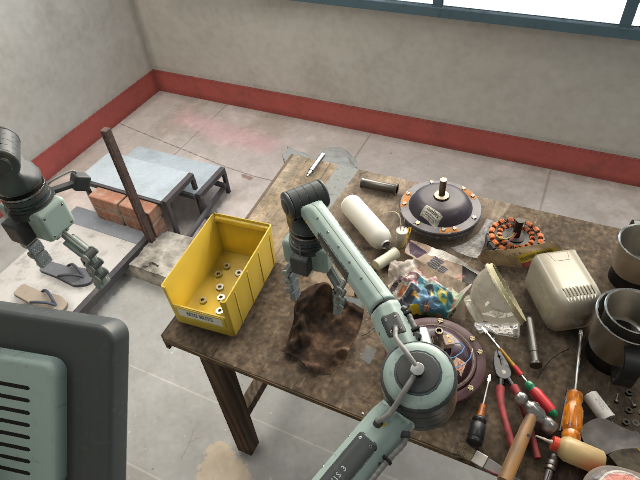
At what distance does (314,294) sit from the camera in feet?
3.733

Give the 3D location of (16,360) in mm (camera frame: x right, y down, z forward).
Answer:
(-274, 109, 479)

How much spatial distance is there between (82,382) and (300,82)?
97.81 inches

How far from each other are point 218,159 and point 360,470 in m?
2.325

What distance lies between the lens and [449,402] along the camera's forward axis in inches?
22.78

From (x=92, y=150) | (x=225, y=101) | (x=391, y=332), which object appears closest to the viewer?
(x=391, y=332)

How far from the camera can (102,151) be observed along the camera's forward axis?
284.2 cm

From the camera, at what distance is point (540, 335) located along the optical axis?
108.9 centimetres

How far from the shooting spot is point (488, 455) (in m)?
0.925

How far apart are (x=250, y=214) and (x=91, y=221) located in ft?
3.987

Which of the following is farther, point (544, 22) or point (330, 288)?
point (544, 22)

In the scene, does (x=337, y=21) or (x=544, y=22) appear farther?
(x=337, y=21)

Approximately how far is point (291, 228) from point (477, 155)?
1.979 meters

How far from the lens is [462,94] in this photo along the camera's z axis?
2.430 m

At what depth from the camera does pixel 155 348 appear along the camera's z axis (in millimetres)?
1924

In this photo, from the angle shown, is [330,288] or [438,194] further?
[438,194]

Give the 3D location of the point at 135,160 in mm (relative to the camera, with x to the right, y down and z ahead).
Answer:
(-827, -357, 2374)

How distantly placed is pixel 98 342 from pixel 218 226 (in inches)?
31.37

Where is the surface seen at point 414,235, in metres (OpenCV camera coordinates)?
(0.235, -0.011, 1.316)

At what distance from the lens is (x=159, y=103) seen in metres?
3.159

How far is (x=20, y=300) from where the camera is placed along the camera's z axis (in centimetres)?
201.8

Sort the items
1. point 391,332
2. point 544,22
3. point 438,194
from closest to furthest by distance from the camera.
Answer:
1. point 391,332
2. point 438,194
3. point 544,22

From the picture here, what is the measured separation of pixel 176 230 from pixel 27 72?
1.053 meters
